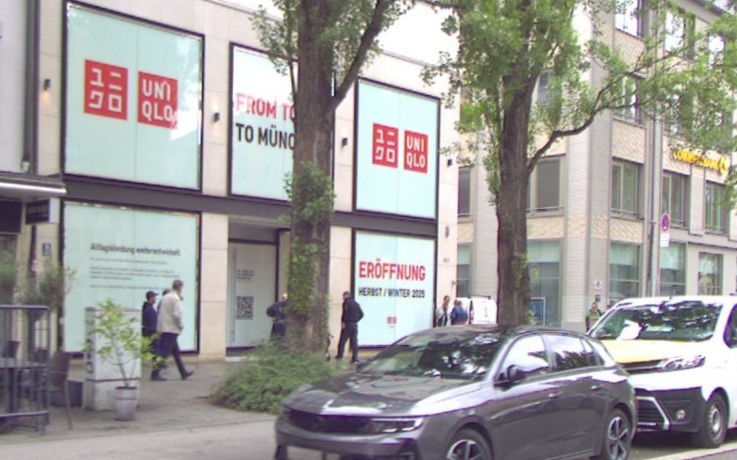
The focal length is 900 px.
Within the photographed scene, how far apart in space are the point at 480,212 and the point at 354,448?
31.7m

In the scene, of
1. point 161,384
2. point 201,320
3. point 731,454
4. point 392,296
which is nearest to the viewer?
point 731,454

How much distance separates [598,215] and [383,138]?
12417 millimetres

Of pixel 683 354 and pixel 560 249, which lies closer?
pixel 683 354

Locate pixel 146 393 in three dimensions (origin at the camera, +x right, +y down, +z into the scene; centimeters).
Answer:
(-346, 245, 1359)

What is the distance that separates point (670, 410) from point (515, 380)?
390 centimetres

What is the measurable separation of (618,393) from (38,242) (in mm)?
12601

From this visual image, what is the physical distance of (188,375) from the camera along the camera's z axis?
17031 millimetres

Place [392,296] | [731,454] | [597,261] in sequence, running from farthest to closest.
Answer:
[597,261], [392,296], [731,454]

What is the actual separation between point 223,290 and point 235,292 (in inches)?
118

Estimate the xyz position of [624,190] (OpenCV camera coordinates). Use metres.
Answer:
(9.74, -1.37, 37.57)

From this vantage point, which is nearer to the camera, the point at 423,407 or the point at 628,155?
the point at 423,407

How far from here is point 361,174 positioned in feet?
83.8

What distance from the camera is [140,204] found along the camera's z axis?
1988 centimetres

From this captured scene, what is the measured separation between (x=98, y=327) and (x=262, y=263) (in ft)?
48.3

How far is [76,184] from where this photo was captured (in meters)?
18.6

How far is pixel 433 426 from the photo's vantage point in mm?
7167

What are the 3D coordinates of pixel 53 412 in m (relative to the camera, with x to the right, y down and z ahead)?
(-4.04, 2.26, 11.03)

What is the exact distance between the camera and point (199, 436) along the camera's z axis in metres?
9.89

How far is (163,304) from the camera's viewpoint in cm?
1648

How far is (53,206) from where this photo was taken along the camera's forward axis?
16668 mm

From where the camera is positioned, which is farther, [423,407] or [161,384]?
[161,384]

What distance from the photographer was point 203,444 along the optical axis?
9473 mm
